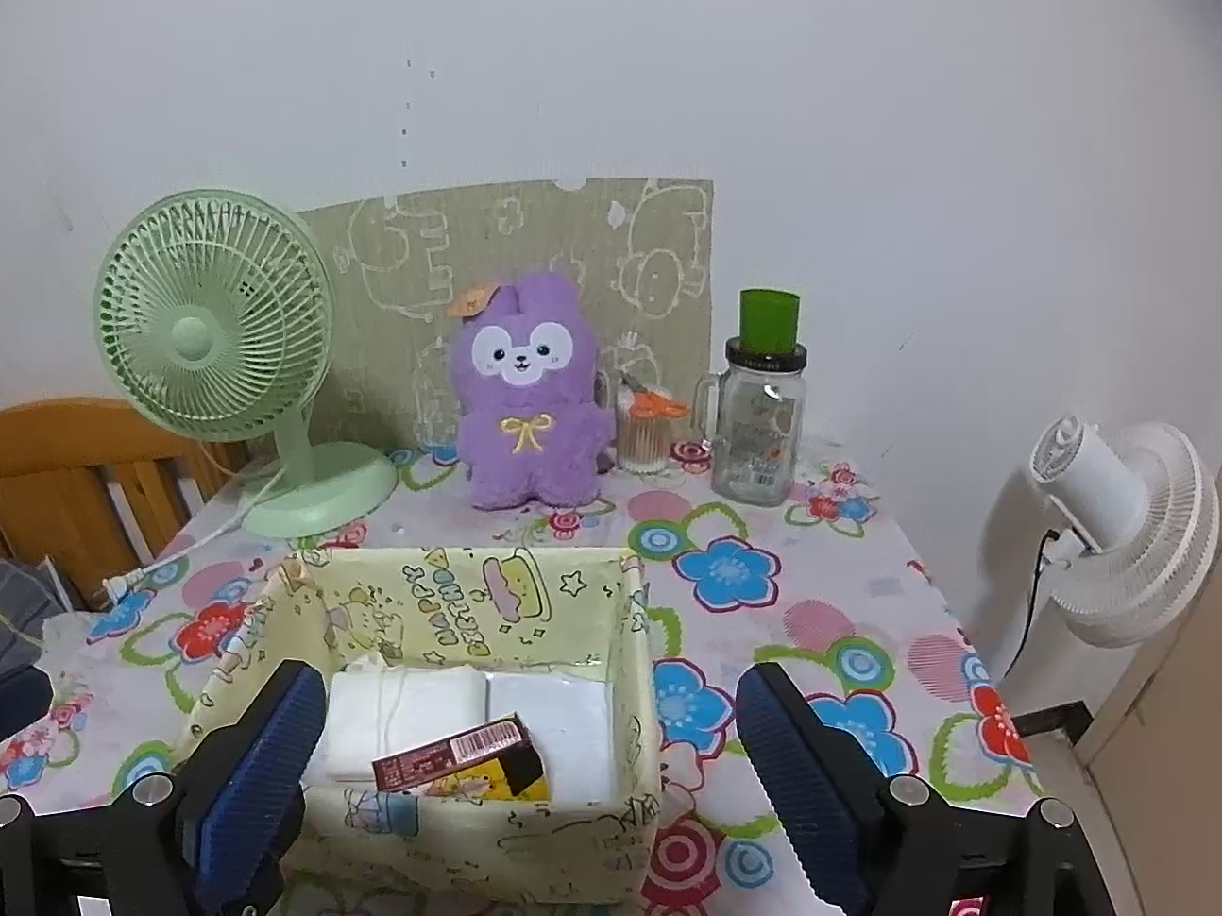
Considering only the image's vertical axis, to reach the purple plush toy at [523, 413], which way does the yellow cartoon-print box at [477, 837] need to move?
Answer:
Up.
Looking at the yellow cartoon-print box at [477, 837], would the purple plush toy at [523, 413] have to come closer to the camera or go farther from it to end up there?
Answer:
Closer.
Relative to the purple plush toy at [523, 413], where is the small red-brown carton at [454, 753] along the camera's left/right, up/down and forward/back axes? No need to be exact.
Answer:
Left 1 in, then down 8 in, then back 10 in.
In terms of width, is the purple plush toy at [523, 413] smaller than 6 in? Write 1 for yes and 0 for no.
Answer:
1
